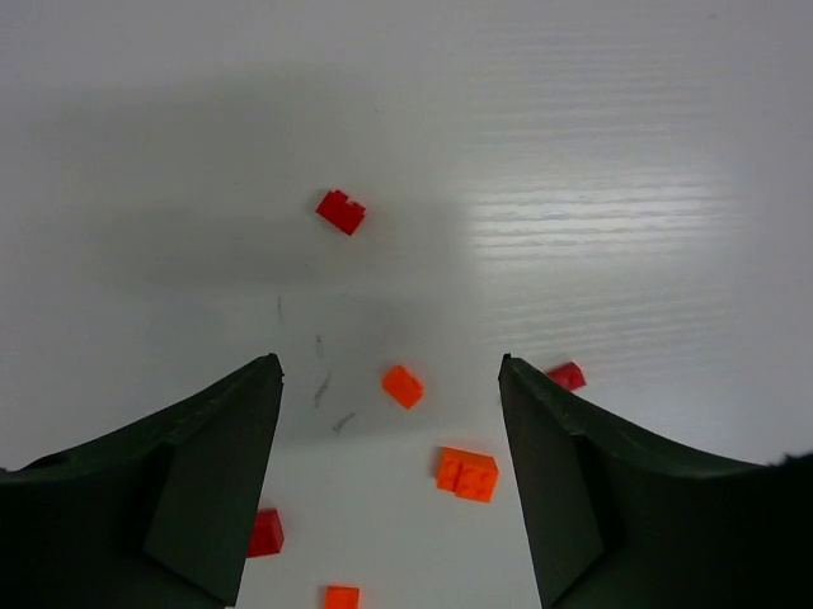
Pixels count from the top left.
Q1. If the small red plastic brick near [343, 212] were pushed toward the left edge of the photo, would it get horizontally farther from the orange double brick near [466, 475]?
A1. yes

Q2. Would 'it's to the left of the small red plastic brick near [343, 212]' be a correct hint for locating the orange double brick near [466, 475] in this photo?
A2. no

